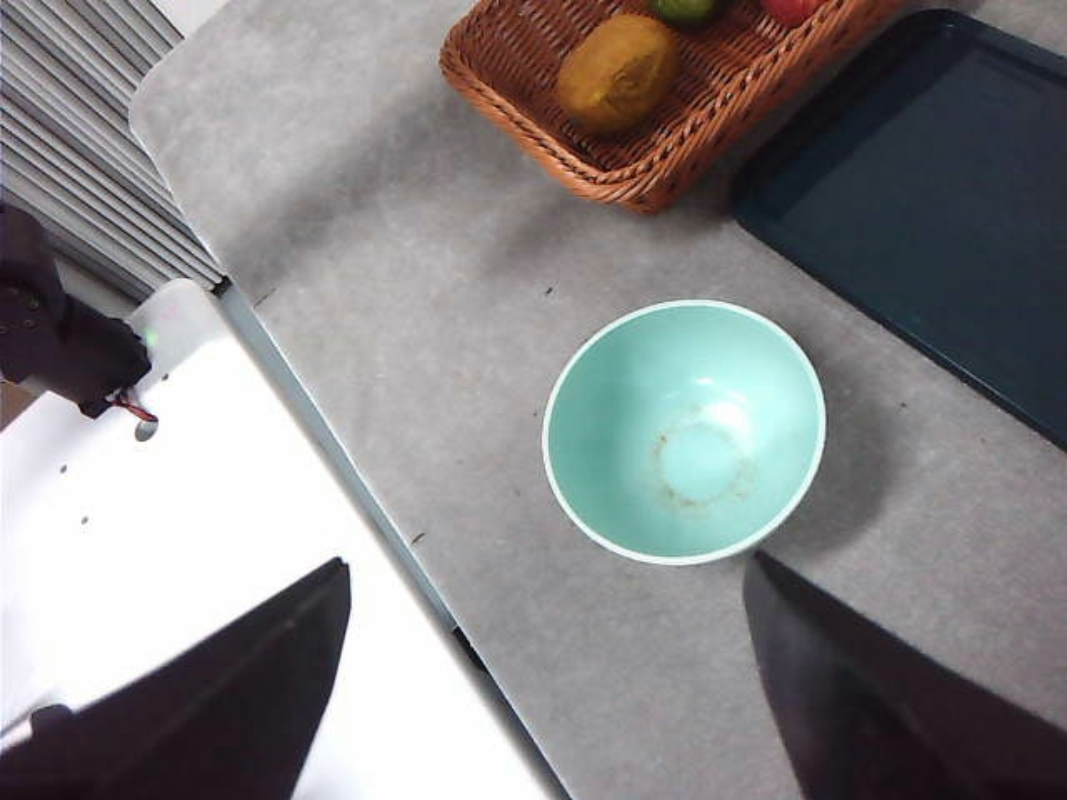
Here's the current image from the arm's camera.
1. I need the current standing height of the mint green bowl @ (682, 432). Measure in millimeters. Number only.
47
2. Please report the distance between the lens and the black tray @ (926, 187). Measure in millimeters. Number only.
377
